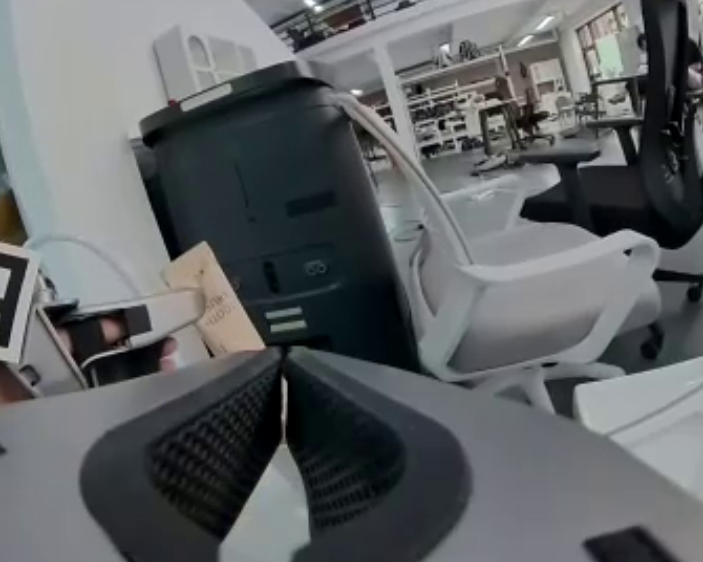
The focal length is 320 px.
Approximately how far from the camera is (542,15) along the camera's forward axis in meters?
3.85

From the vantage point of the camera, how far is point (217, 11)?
1895 mm

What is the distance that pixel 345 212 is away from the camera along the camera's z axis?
27.97 inches

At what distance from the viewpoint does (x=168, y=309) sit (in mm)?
206

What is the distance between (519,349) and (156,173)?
88.9 centimetres

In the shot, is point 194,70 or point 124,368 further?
point 194,70

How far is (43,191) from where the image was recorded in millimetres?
423

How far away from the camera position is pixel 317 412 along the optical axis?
0.322 feet

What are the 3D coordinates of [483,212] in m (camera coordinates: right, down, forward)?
(0.422, -0.200, 0.984)

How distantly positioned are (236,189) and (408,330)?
59.9cm

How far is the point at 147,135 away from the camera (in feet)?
1.93

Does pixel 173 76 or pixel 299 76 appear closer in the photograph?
pixel 299 76

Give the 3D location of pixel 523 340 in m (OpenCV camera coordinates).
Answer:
(0.294, 0.110, 0.544)

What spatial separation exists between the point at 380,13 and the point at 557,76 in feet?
10.52

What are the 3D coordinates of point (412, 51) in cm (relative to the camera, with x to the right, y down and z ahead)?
(116.8, -370.3, 442.5)

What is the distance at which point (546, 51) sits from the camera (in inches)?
165.52

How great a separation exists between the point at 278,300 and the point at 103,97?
65.4cm

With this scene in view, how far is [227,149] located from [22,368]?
62.3cm

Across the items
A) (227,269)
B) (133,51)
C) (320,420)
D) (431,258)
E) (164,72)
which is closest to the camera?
(320,420)

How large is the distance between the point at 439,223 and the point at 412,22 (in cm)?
510.9

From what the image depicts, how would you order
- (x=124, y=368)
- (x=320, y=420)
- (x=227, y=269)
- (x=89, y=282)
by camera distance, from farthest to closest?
(x=227, y=269) → (x=89, y=282) → (x=124, y=368) → (x=320, y=420)

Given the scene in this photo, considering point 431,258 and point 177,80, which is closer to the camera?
point 431,258

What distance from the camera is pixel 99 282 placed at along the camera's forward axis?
546 mm
